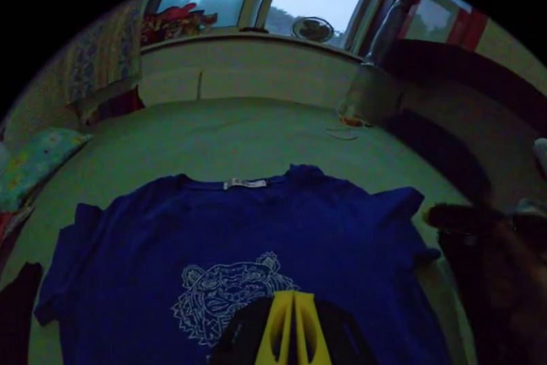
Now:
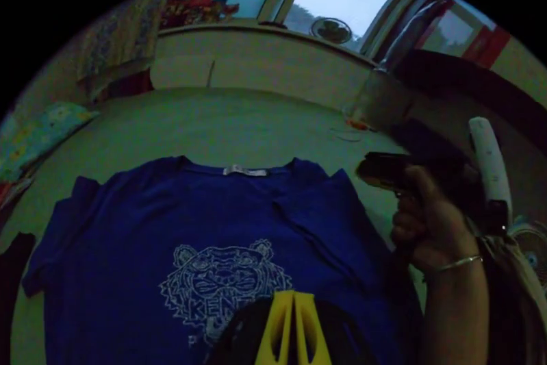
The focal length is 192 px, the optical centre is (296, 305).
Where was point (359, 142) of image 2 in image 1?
[355, 140]
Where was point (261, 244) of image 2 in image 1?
[267, 257]
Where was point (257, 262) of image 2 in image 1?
[265, 275]
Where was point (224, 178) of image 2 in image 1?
[225, 193]
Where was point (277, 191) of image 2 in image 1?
[279, 201]
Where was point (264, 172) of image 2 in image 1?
[264, 182]
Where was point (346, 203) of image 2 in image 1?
[349, 205]
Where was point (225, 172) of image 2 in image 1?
[226, 186]
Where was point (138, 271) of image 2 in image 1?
[149, 295]
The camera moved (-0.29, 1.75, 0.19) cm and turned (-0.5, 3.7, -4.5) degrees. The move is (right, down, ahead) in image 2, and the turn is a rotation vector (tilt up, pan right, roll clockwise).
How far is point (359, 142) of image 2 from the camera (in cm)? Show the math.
In image 1: (355, 140)
Lens distortion: too large to triangulate
Depth by eye ≈ 90.7 cm
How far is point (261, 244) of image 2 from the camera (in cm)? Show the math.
In image 1: (267, 257)
Lens distortion: small
Without the rotation = (267, 257) rotated by (0.5, -3.7, 4.5) degrees = (258, 252)
Disparity in y = 252 - 244 = 8 px, too small to triangulate
Depth by eye ≈ 37.8 cm
